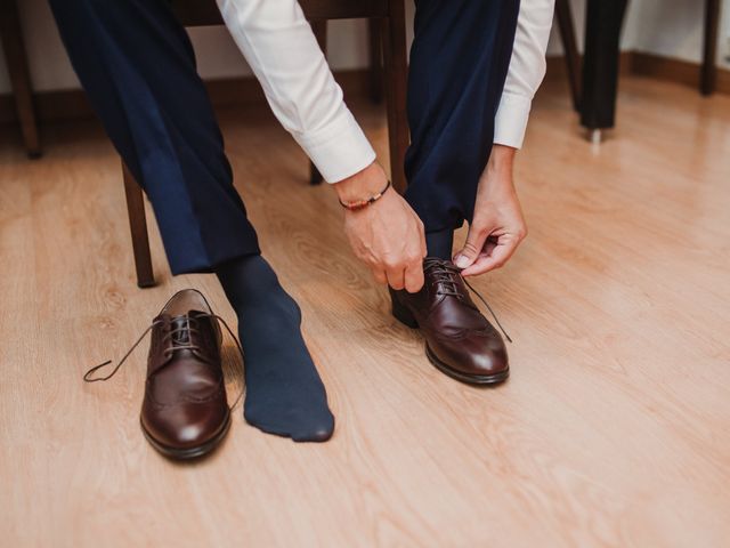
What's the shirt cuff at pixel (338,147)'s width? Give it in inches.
3.8

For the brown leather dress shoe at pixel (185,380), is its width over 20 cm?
nope

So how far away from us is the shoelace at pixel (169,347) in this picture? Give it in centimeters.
132.7

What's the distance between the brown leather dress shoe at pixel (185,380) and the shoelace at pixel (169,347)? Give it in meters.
0.057

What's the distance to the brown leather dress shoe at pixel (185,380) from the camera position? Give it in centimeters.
129.0

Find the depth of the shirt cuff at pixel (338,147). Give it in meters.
1.286

